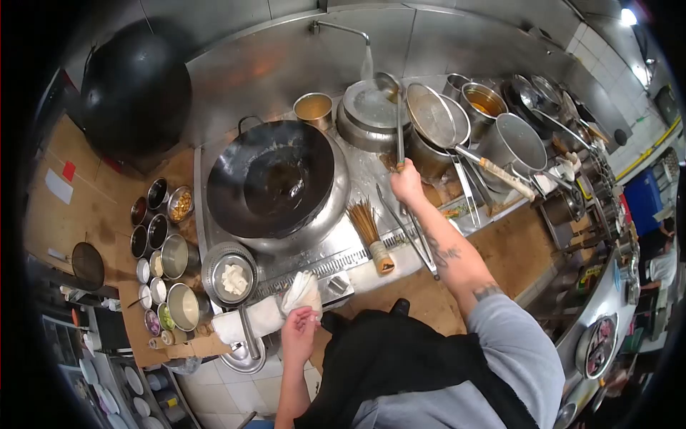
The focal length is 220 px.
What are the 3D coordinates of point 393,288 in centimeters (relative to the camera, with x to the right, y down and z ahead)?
(21.8, 47.8, 130.6)

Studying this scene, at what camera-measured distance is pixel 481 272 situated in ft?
1.173

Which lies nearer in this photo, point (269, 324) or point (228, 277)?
point (269, 324)

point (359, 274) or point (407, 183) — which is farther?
point (359, 274)

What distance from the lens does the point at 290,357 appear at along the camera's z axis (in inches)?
14.15

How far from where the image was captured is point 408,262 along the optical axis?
69.5 centimetres

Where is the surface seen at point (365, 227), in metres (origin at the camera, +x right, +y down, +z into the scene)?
(0.023, 0.054, 0.751)

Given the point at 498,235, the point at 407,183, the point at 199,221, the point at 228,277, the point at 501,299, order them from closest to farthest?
the point at 501,299
the point at 407,183
the point at 228,277
the point at 199,221
the point at 498,235

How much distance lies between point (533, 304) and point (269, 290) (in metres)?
1.893

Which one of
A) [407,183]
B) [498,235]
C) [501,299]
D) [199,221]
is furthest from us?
[498,235]

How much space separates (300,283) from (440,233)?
41.2 cm

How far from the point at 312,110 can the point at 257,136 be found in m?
0.279

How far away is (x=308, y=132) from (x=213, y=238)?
561mm

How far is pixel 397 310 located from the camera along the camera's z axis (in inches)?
51.40

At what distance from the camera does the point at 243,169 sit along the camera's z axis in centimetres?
71.8

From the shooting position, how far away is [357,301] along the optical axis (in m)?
1.353

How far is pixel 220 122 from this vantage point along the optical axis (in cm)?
83.1

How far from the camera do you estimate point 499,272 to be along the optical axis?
1.371m

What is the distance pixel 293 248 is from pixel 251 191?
0.255 metres

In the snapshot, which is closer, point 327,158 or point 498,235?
point 327,158

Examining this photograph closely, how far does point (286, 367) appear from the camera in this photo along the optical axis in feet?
1.175

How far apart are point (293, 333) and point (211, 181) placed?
1.796ft

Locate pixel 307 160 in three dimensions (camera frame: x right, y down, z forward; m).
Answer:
(-0.174, -0.172, 0.716)
